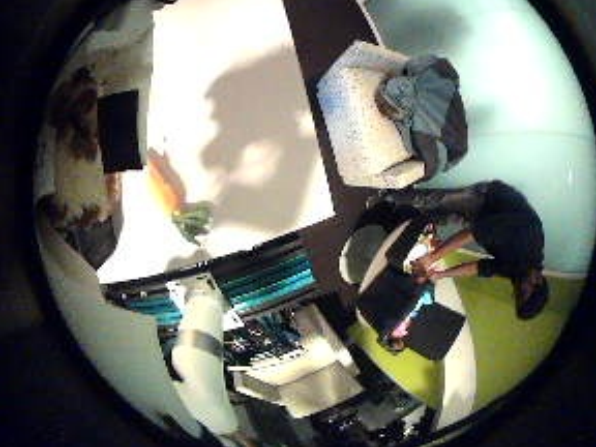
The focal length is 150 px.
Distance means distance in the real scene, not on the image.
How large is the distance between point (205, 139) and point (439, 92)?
123.8 cm

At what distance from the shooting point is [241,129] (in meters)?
0.250

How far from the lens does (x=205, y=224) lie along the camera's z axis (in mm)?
256

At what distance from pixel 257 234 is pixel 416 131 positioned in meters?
1.041

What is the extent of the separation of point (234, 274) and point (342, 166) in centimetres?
94.5

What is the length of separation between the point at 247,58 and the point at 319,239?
1.205 m

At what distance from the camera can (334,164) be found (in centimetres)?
114.1

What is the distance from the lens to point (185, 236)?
0.244 meters

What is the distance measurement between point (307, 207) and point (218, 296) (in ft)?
1.004

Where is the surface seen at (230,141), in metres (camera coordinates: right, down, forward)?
(-0.130, -0.146, 0.252)

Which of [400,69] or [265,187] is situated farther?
[400,69]

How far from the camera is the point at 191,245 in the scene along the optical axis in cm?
28.1

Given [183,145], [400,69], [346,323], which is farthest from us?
[346,323]

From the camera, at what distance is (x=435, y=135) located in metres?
0.612

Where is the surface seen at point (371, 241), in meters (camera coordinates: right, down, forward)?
(0.705, 0.193, 1.421)

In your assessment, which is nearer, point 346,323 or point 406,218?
point 406,218

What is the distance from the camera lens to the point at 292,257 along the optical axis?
40.2cm

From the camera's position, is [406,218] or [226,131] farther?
[406,218]

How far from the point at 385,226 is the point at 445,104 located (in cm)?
125.8

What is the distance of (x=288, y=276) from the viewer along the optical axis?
0.411m

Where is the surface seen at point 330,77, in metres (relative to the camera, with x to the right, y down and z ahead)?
(0.177, -0.880, 0.663)

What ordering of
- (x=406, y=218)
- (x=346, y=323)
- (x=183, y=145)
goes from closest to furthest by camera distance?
1. (x=183, y=145)
2. (x=406, y=218)
3. (x=346, y=323)

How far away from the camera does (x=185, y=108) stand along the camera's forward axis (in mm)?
204
